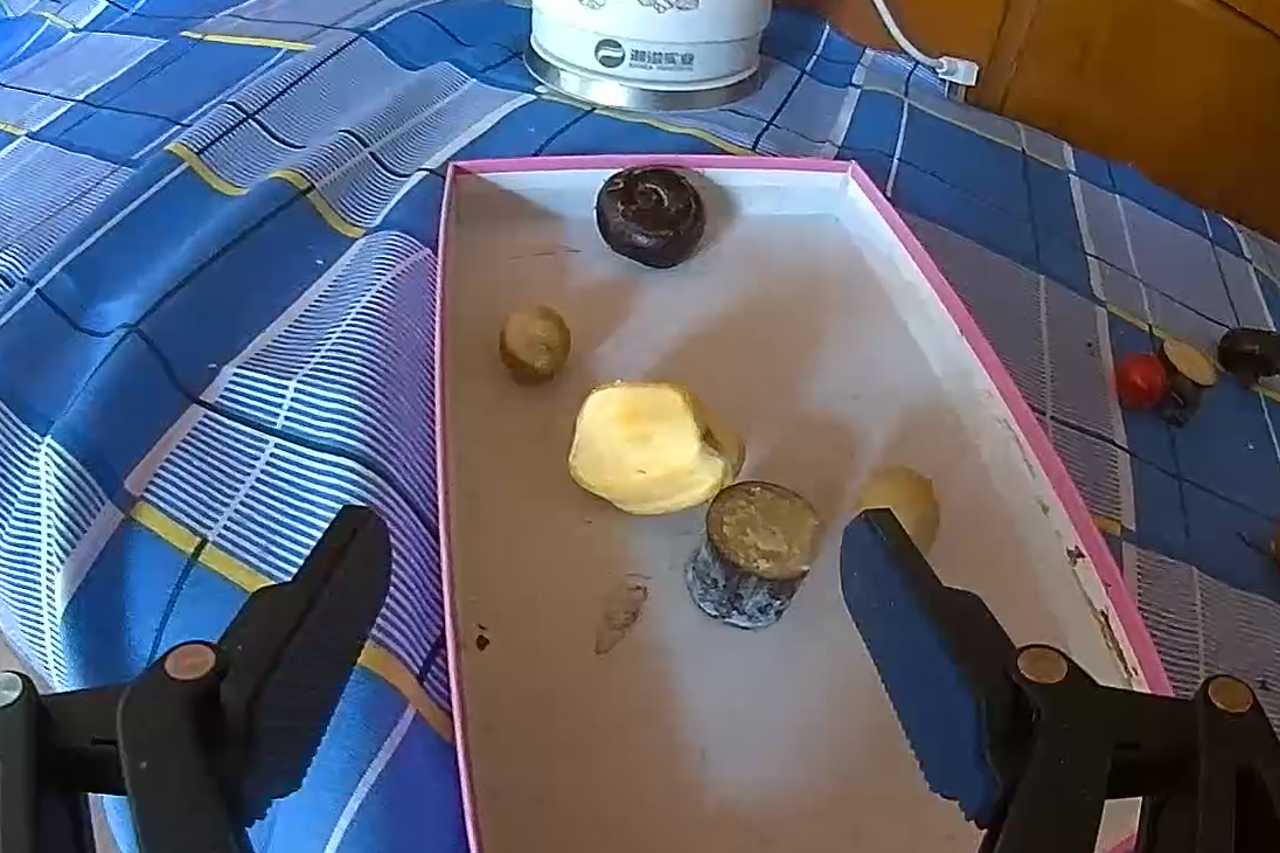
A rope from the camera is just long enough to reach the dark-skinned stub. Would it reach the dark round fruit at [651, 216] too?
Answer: No
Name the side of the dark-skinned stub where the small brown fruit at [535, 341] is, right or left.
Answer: Left
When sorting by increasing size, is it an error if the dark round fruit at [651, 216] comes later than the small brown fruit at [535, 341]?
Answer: No
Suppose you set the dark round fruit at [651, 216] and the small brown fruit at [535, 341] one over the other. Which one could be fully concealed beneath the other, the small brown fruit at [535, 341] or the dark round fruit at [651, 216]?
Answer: The small brown fruit
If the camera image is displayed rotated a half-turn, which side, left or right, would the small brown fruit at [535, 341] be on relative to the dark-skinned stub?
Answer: Right
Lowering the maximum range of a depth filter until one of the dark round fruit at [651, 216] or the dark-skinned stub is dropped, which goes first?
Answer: The dark round fruit
